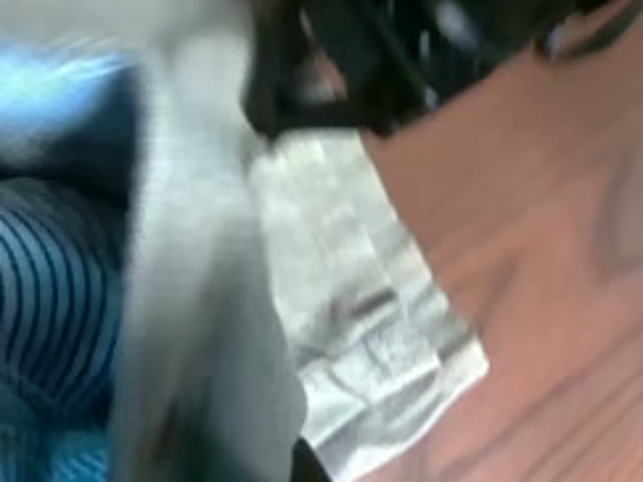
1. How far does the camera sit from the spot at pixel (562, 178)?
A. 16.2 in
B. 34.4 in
A
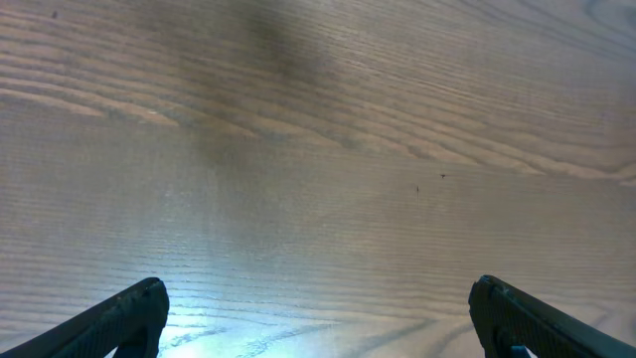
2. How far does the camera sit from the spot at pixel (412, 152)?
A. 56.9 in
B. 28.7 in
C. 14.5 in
C
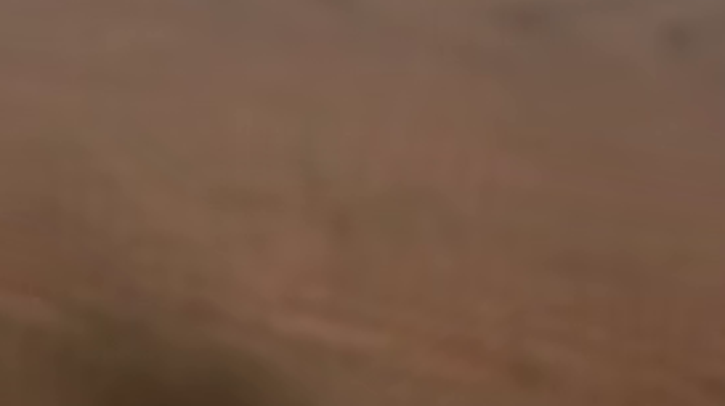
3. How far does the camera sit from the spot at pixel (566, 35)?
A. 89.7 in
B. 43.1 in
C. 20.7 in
C
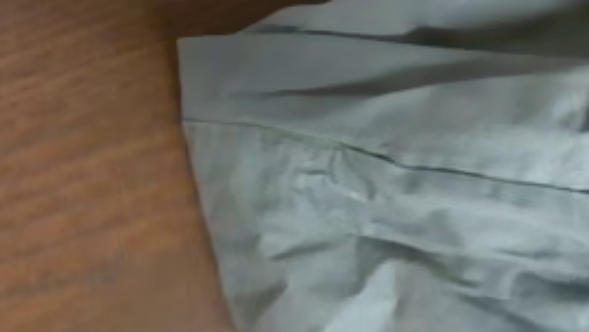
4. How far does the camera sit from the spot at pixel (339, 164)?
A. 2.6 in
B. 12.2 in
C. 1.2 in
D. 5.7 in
B
